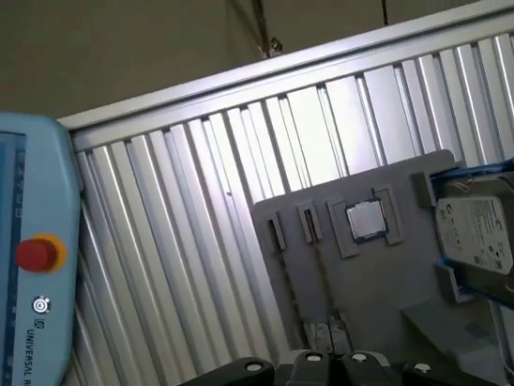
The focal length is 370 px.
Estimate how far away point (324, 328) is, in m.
0.372
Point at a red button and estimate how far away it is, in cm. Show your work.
Position in the image: (36, 255)
Endpoints: (36, 239), (36, 271)
Span in pixels = 271 - 239 = 32 px
Real span ~ 2.9 cm
Distance from the camera = focal length * real span / span in pixels = 370 * 2.9 / 32 = 33.5 cm
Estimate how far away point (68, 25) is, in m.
1.095
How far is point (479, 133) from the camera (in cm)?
37.1
